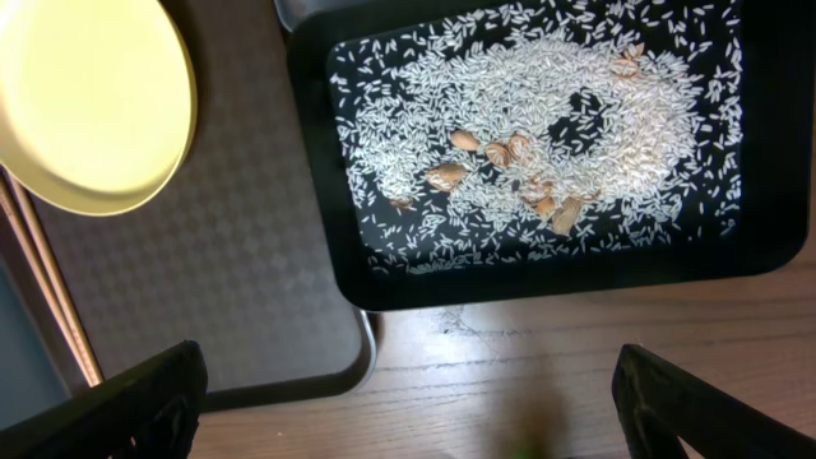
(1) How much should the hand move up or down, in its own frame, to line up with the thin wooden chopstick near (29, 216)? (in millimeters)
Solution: down 64 mm
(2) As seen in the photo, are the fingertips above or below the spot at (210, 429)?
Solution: above
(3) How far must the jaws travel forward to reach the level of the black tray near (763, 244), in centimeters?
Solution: roughly 15.4 cm
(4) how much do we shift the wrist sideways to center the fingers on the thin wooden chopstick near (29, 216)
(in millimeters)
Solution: left 317 mm
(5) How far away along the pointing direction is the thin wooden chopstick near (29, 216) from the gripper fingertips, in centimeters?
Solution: roughly 24.4 cm
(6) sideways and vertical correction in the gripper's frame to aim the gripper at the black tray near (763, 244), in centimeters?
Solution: right 21.9 cm, down 4.2 cm
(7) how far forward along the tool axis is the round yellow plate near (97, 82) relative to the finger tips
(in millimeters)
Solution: roughly 250 mm
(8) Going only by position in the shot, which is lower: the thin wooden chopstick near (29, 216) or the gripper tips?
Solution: the gripper tips
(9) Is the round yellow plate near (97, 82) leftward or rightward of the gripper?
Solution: left
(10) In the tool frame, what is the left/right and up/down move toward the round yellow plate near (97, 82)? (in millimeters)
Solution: left 231 mm, up 43 mm
